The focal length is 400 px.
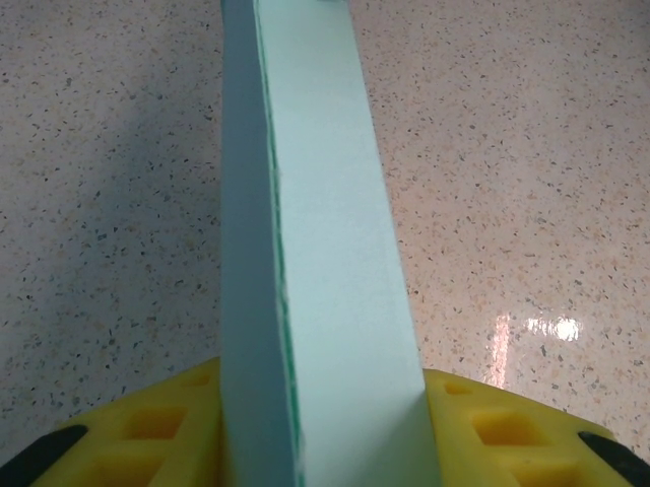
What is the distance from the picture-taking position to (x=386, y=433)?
6.4 centimetres

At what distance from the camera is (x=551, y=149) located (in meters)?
0.262

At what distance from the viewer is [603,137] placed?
269 millimetres

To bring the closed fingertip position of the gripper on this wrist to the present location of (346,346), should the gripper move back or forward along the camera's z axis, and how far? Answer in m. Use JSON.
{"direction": "back", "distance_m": 0.022}

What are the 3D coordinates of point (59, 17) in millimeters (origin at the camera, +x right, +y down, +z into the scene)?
(-191, -162, 281)

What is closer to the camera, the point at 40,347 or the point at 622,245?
the point at 40,347

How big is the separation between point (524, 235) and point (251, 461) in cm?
22.2

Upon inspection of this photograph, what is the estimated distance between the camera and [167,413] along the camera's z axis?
6.7 centimetres

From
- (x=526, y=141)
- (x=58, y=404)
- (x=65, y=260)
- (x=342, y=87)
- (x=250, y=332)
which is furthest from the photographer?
(x=526, y=141)

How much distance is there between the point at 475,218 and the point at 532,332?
71 mm

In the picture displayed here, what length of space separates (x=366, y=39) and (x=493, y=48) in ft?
0.320

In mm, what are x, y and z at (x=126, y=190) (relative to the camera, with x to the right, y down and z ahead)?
(-115, -31, 228)

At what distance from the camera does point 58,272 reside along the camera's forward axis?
20.5 cm

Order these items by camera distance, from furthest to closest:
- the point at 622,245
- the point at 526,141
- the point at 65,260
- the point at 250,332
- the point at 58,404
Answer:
the point at 526,141, the point at 622,245, the point at 65,260, the point at 58,404, the point at 250,332

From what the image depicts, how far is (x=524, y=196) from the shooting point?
24.5cm

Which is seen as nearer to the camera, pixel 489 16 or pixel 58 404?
pixel 58 404

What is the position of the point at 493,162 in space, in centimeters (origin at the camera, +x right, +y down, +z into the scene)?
(10.8, -5.2, 25.4)

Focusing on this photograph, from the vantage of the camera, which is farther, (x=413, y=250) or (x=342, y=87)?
(x=413, y=250)

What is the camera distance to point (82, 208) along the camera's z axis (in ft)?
0.724

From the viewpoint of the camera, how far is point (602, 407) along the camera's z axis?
19.5 cm

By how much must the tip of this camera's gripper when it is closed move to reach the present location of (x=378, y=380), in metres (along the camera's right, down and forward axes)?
(0.008, -0.009, -0.022)

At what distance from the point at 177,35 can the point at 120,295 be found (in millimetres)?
195

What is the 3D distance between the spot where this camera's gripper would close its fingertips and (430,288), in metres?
0.135

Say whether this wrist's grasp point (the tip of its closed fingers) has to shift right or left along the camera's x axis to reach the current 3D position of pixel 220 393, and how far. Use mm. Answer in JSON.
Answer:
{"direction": "left", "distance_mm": 21}

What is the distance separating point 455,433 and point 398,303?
27mm

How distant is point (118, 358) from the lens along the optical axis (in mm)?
189

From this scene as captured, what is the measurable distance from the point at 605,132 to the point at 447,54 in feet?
0.406
